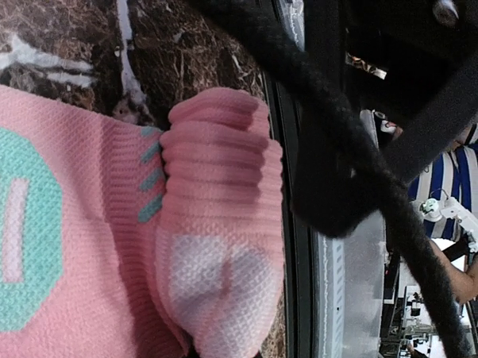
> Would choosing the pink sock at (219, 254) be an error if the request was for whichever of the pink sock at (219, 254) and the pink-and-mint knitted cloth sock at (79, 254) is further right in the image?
No.
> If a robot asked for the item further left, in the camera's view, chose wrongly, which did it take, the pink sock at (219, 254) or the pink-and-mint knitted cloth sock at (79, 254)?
The pink sock.
